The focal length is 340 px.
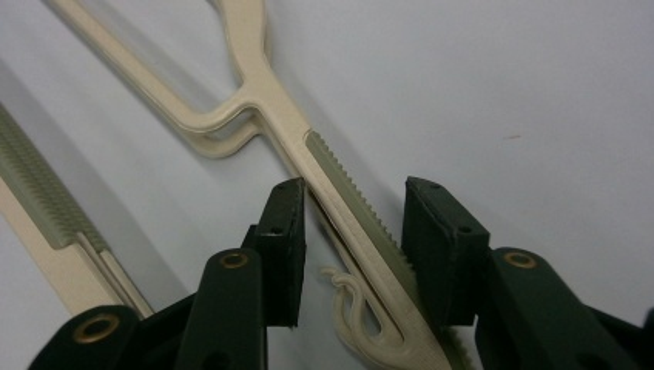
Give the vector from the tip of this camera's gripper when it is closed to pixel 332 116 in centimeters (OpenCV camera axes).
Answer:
(-0.7, -3.2, 1.5)

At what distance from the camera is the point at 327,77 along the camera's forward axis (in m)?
0.13

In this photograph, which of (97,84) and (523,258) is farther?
(97,84)

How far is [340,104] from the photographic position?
0.13 meters

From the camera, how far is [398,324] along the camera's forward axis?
0.08m

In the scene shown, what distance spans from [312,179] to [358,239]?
2.1 centimetres

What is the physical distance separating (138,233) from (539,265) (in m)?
0.12

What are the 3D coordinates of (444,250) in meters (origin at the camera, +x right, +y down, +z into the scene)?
(0.025, 0.014, 0.070)

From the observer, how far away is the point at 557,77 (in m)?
0.13

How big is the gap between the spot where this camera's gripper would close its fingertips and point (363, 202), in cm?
2.2

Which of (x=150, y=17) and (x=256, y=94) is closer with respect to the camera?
(x=256, y=94)

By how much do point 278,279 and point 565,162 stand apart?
107 millimetres

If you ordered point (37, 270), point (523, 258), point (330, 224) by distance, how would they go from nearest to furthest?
point (523, 258) → point (330, 224) → point (37, 270)

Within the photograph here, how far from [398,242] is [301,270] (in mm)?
29

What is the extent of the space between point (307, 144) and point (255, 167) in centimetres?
3.3

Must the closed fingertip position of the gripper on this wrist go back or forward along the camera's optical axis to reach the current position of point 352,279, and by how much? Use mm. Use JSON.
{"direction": "back", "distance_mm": 27}

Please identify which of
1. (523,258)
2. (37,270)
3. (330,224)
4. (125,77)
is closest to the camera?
(523,258)

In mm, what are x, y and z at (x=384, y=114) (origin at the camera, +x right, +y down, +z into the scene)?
(22, -26, 126)

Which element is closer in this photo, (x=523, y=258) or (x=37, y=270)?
(x=523, y=258)

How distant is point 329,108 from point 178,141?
0.192 ft

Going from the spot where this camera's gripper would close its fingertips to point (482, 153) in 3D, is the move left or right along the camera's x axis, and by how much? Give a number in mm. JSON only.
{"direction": "right", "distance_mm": 46}

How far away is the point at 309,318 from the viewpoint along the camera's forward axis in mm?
102

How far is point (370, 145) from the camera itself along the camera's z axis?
12.2cm

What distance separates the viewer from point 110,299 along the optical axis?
0.08 m

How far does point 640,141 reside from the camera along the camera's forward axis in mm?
117

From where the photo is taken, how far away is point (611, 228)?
0.11 meters

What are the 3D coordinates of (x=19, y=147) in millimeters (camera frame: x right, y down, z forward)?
(-109, -13, 119)
